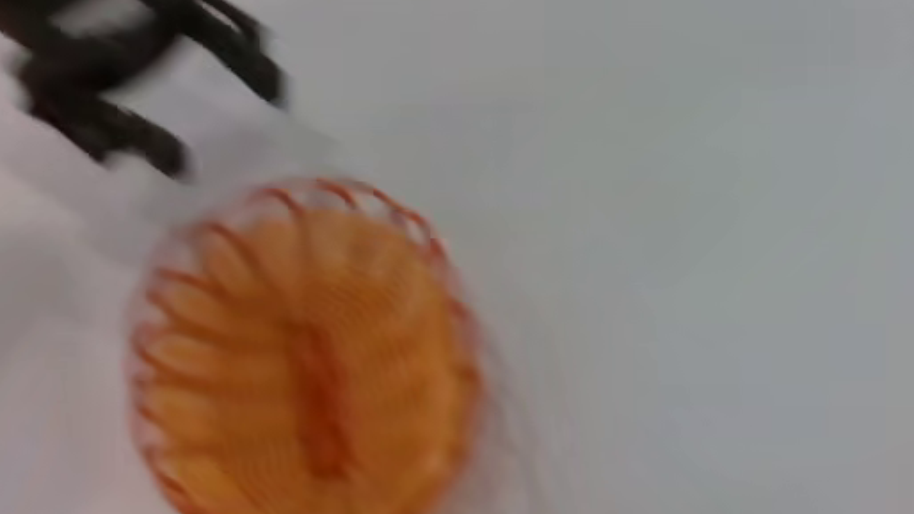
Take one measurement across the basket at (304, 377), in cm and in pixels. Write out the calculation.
Physical span ≈ 13.4 cm
Opposite edges: (132, 369), (477, 369)
Span in the image = 477 − 132 = 345 px
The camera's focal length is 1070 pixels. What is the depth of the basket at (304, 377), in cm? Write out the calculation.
Depth = focal length × physical span / span in the image = 1070 × 13.4 / 345 = 41.6 cm
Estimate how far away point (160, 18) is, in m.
0.47
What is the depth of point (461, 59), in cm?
61.3
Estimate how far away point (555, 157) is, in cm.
54.8
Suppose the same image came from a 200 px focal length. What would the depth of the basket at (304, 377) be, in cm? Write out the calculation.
Depth = focal length × physical span / span in the image = 200 × 13.4 / 345 = 7.8 cm
